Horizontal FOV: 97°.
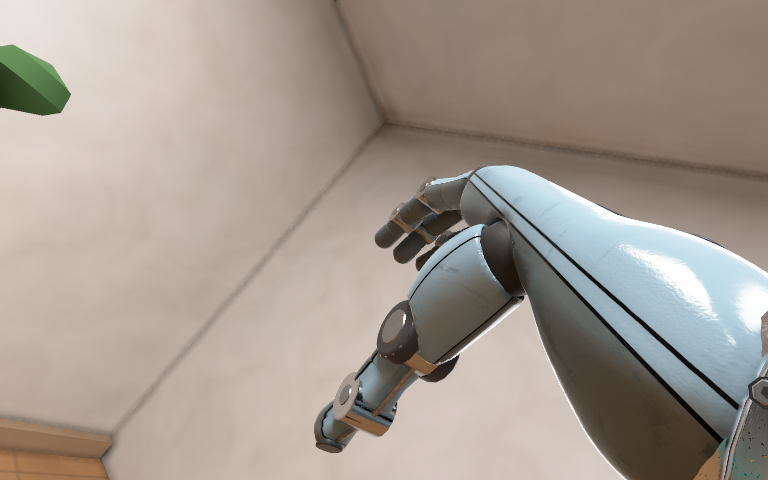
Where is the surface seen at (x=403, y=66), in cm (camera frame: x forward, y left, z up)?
(213.9, -12.2, 108.3)

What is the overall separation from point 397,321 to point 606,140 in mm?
2040

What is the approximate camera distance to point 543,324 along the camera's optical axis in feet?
0.24

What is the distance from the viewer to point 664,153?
162.2cm

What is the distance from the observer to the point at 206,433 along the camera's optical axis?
166.1cm

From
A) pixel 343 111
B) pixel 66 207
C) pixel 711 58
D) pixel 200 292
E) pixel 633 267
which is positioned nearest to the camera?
pixel 633 267

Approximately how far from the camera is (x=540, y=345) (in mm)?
1374

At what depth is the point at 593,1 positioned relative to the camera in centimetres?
132.5

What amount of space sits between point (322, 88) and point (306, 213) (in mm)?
817

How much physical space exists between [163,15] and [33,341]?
1507 millimetres

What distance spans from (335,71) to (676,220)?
78.92 inches

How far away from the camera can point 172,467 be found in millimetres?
1619

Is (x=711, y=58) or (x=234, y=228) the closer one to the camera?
(x=711, y=58)

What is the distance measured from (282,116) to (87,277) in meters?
1.26

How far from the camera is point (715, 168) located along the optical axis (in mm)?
1542

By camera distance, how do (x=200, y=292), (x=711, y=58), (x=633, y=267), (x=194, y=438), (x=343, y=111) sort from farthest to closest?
(x=343, y=111)
(x=200, y=292)
(x=194, y=438)
(x=711, y=58)
(x=633, y=267)

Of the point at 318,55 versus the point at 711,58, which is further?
the point at 318,55

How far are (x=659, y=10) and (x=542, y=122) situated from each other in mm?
678

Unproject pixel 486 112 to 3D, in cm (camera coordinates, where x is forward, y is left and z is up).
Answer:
(204.3, -61.1, 76.0)

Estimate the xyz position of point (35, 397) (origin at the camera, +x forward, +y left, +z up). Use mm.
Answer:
(1542, 1568, -708)

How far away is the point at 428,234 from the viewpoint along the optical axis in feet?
0.80

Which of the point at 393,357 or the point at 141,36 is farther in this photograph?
the point at 141,36

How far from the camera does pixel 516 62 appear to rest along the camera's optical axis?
169.5cm
